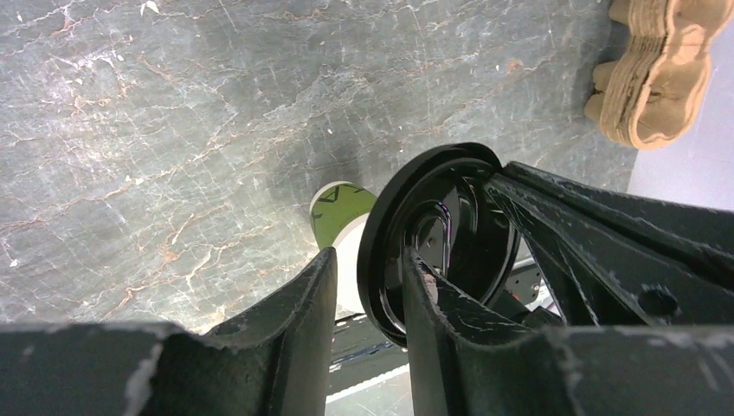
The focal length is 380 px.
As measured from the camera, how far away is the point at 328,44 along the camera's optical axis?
31.3 centimetres

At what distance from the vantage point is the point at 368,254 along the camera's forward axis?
0.448 ft

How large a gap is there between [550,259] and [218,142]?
267 millimetres

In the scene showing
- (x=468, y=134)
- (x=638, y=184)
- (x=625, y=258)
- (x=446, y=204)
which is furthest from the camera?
(x=638, y=184)

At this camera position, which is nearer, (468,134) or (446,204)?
(446,204)

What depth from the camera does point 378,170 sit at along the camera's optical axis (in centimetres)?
38.3

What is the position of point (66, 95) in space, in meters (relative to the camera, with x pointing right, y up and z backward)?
(-0.213, 0.079, -0.257)

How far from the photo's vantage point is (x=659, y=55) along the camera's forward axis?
37.0 cm

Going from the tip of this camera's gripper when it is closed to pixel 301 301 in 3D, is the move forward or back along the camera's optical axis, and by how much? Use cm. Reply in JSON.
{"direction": "back", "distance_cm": 5.8}

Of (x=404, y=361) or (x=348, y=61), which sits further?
(x=404, y=361)

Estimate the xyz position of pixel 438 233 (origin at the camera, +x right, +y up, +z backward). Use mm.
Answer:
(30, -11, -171)

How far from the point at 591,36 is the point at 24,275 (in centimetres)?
59.5

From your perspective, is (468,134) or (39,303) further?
(468,134)

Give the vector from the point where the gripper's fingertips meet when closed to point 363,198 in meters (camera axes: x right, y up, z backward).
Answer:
(-0.006, 0.028, -0.168)

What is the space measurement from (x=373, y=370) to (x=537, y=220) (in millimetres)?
421

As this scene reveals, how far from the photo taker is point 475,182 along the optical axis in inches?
6.45

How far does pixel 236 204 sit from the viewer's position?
33.8cm

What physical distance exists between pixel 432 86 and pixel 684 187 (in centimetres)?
43.9

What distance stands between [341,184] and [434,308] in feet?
0.902

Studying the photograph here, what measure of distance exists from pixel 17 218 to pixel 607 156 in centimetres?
64.8

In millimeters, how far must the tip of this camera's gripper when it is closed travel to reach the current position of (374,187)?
243

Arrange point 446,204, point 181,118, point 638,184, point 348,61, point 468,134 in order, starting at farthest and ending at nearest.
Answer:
point 638,184
point 468,134
point 348,61
point 181,118
point 446,204

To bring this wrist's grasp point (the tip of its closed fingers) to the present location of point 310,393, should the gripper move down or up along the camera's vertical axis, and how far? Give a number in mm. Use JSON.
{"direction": "down", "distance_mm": 23}

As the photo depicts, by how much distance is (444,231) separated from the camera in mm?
172

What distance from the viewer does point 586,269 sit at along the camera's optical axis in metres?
0.132

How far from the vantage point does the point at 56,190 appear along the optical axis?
0.277m

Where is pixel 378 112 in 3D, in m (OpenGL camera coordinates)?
(0.005, 0.092, -0.357)
